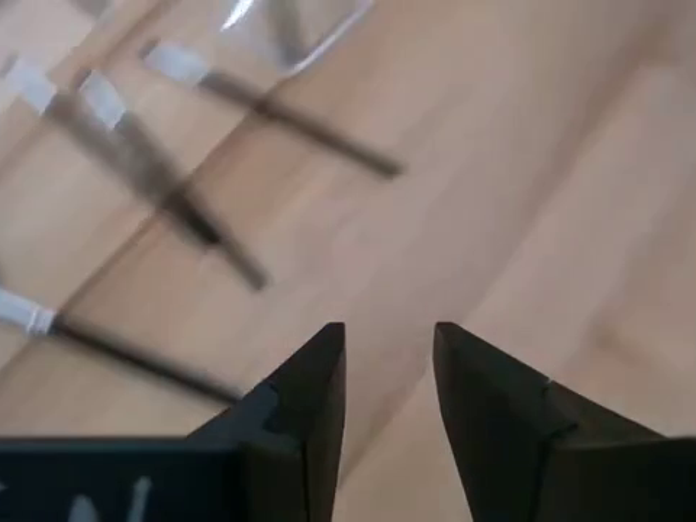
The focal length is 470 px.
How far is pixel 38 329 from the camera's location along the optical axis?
19.4cm

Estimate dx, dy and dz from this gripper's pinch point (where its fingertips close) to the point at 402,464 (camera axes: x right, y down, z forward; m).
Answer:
(0.011, 0.062, 0.078)

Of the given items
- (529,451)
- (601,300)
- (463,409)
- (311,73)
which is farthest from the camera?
(311,73)

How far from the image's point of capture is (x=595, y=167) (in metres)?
0.23

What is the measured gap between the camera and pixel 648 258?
0.21 meters

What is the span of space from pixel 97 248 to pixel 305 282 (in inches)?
3.60

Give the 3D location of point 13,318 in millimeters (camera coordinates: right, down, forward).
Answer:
(-139, 24, 195)

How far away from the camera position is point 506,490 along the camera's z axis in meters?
0.07

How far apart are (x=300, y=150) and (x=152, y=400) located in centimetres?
12.6

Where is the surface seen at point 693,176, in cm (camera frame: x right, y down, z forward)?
(16.9, -4.2, 22.7)

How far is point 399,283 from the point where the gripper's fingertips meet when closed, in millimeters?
99

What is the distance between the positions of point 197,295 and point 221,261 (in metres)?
0.02

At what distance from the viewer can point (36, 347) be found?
192 millimetres

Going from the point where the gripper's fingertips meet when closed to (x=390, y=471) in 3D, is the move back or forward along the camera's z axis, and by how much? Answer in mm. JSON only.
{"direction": "forward", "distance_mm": 78}

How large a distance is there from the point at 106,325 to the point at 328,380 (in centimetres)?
15.4

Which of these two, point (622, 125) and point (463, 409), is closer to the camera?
point (463, 409)

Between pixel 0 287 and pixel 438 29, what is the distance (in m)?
0.24

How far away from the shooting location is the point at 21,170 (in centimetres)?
21.1

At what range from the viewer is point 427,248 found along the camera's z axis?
0.21m

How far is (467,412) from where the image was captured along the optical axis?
83 mm

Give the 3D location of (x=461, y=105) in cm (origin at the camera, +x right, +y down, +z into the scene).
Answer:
(5.6, -7.7, 23.1)

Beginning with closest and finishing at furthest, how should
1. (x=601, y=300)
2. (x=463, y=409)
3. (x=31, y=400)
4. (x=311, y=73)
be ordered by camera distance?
(x=463, y=409)
(x=31, y=400)
(x=601, y=300)
(x=311, y=73)

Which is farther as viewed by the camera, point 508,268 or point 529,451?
point 508,268

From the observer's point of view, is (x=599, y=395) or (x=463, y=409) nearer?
(x=463, y=409)

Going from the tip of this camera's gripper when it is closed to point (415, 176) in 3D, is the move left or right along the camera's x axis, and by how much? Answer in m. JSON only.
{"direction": "right", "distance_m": 0.021}

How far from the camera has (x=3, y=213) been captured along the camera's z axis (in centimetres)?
20.6

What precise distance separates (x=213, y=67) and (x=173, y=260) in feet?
0.32
